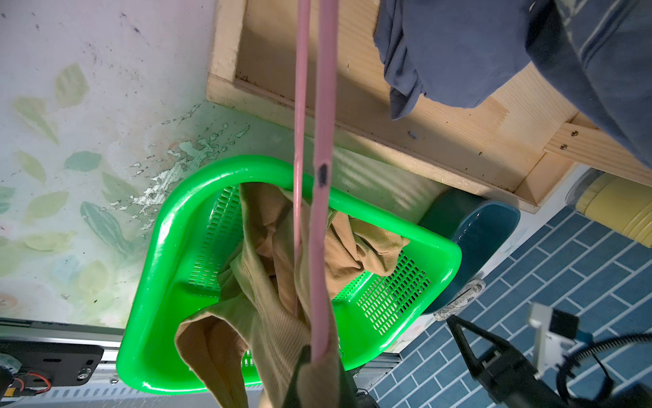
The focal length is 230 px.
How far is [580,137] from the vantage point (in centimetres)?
36.2

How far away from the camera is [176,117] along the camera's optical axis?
0.20 m

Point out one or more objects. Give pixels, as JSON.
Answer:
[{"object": "pink hanger", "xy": [324, 105]}]

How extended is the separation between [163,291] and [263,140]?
0.504 ft

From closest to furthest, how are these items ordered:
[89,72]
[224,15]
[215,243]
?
[224,15], [89,72], [215,243]

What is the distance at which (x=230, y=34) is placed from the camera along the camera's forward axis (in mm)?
144

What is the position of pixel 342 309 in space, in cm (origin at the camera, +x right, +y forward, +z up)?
(4.7, 44.7, -16.6)

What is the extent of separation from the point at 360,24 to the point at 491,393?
1.382 feet

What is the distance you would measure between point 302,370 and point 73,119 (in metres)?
0.24

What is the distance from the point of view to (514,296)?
0.66 meters

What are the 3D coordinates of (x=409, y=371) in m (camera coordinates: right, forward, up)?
(0.312, 0.779, -0.487)

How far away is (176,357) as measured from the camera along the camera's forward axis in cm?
25.4

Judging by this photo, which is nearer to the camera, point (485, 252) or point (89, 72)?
point (89, 72)

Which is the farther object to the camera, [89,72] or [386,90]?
[386,90]

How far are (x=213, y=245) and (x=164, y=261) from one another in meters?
0.12

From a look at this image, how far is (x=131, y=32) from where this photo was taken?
16.3 centimetres

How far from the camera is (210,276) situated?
11.81 inches

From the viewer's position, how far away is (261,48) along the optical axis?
0.626ft
